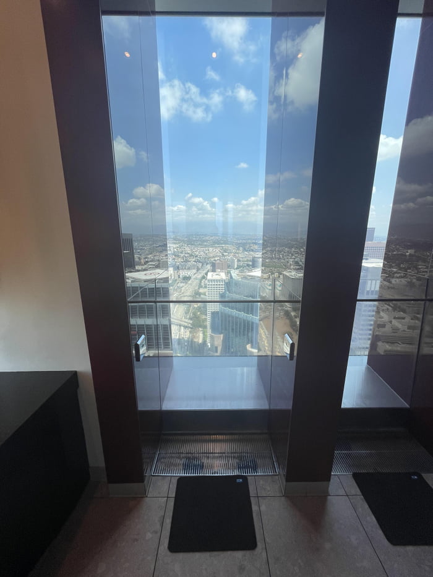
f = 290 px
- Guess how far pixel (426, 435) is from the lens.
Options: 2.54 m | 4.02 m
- 2.54 m
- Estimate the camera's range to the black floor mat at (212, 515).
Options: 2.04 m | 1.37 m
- 2.04 m
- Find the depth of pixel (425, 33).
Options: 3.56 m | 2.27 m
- 2.27 m
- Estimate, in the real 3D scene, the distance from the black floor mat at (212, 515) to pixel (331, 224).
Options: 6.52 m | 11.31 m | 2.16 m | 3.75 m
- 2.16 m
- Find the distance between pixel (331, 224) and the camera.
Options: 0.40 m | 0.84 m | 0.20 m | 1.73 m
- 1.73 m
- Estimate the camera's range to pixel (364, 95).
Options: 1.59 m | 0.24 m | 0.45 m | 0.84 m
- 1.59 m
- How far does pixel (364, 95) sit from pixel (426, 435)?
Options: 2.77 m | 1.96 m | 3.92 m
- 2.77 m
